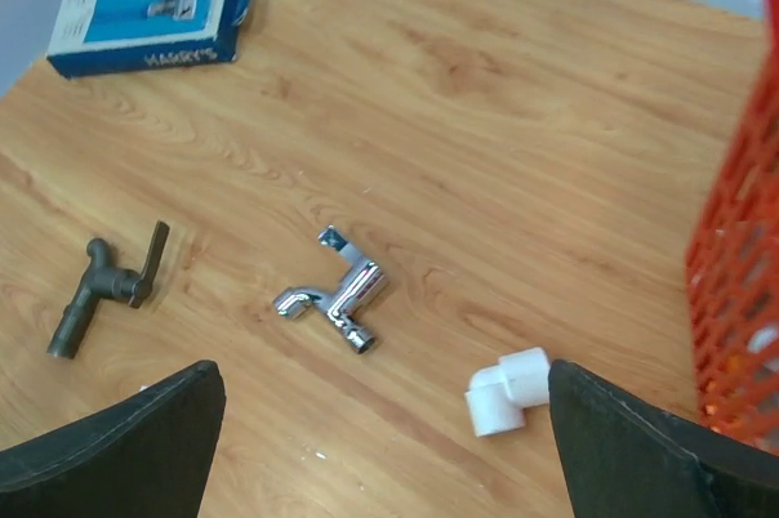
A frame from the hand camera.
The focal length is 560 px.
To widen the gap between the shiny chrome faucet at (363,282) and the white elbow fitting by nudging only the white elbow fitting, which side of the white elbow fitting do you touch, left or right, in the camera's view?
left

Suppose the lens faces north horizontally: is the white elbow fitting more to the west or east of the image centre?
east

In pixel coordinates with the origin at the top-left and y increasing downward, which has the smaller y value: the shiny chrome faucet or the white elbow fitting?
the shiny chrome faucet

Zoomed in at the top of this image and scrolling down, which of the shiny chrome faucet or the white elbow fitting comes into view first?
the shiny chrome faucet

